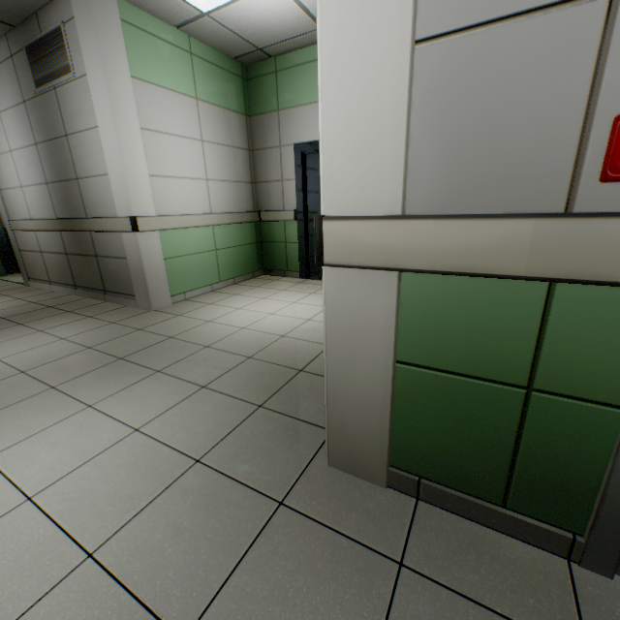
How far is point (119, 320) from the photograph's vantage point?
3633 mm

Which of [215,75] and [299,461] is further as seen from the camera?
[215,75]

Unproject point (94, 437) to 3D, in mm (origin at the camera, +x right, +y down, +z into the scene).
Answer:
(-1206, 713, 1734)

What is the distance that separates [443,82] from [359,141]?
0.87 ft

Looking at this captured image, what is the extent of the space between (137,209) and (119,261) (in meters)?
0.80

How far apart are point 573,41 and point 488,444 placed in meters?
1.17

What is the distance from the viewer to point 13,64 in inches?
153

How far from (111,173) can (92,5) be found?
149cm

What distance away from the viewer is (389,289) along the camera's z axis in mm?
1088

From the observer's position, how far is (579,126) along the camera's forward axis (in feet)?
2.50

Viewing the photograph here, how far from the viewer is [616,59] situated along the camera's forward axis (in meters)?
0.70

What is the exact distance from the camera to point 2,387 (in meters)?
2.27

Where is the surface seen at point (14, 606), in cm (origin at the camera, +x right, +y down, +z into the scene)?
(-95, 95, 99)

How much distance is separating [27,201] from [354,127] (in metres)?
5.93

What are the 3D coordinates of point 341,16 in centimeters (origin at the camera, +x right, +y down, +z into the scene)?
(9, -87, 92)

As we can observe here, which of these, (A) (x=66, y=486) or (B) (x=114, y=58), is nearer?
(A) (x=66, y=486)

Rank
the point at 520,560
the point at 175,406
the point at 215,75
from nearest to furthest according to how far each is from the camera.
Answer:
the point at 520,560 < the point at 175,406 < the point at 215,75

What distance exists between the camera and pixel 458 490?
1.22 m

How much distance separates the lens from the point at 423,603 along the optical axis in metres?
0.97

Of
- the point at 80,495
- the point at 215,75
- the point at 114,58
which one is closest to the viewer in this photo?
the point at 80,495

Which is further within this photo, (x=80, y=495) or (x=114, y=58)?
(x=114, y=58)

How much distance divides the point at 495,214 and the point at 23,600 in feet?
6.20

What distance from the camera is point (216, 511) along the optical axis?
1285 mm
